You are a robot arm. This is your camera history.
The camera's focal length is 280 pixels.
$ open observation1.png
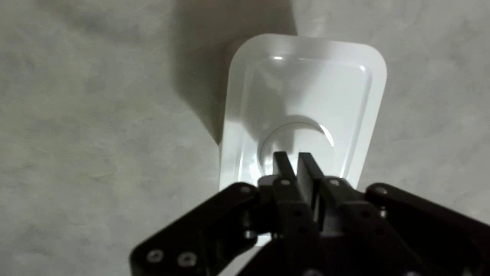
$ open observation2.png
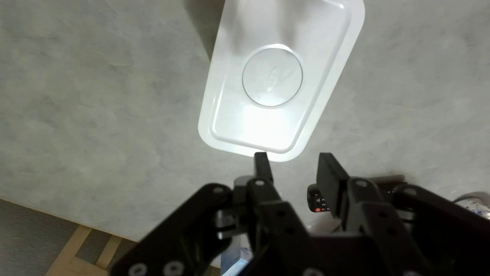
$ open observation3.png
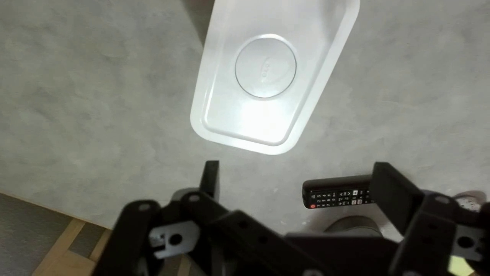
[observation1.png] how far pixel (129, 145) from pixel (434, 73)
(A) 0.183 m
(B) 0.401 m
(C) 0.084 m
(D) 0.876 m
B

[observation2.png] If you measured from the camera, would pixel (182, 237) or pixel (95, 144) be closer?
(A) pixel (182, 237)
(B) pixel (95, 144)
A

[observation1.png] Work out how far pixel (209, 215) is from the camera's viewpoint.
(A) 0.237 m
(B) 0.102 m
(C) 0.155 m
B

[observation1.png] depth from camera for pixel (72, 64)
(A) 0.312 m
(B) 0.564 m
A

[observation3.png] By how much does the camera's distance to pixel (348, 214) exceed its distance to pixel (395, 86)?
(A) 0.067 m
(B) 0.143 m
B

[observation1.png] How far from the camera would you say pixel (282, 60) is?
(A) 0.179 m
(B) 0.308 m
A

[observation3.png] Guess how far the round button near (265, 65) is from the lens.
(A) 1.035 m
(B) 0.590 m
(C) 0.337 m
C

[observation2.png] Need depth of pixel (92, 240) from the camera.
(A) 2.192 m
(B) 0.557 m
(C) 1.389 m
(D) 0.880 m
B

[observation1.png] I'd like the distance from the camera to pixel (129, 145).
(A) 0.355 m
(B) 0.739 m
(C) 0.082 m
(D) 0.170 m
A

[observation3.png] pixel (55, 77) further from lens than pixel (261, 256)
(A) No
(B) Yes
B

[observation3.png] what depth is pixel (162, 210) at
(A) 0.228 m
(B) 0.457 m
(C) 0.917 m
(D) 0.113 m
D

